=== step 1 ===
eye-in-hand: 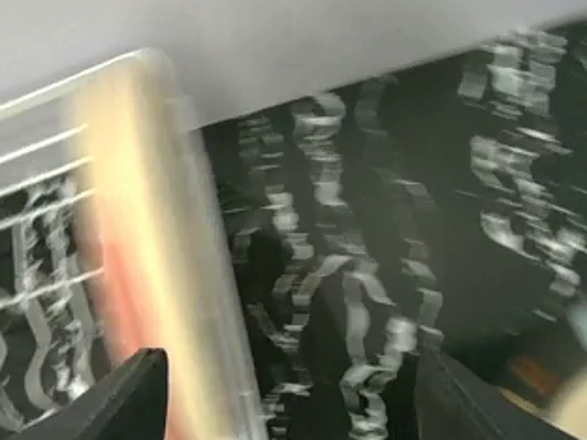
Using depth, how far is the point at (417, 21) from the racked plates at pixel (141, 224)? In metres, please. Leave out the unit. 0.273
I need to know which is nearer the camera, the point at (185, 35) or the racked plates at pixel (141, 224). racked plates at pixel (141, 224)
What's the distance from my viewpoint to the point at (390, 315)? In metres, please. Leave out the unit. 0.453
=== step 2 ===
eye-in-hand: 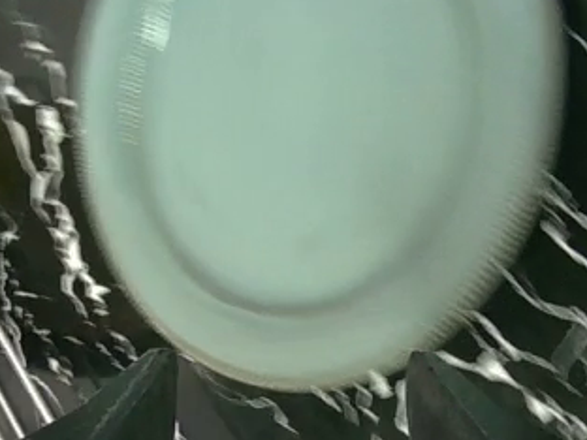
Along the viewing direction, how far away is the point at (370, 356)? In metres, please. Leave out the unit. 0.267
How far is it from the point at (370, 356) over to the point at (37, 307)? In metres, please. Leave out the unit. 0.223
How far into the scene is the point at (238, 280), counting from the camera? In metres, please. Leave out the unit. 0.310
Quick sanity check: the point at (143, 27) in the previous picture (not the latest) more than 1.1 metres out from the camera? No
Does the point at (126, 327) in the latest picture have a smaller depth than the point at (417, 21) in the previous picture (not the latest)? Yes
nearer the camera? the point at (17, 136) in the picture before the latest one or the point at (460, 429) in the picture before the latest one point at (460, 429) in the picture before the latest one
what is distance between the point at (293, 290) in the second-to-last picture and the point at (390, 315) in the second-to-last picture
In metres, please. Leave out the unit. 0.066
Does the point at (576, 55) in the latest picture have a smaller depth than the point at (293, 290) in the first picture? Yes
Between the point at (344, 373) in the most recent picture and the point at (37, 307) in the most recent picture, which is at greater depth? point at (37, 307) in the most recent picture
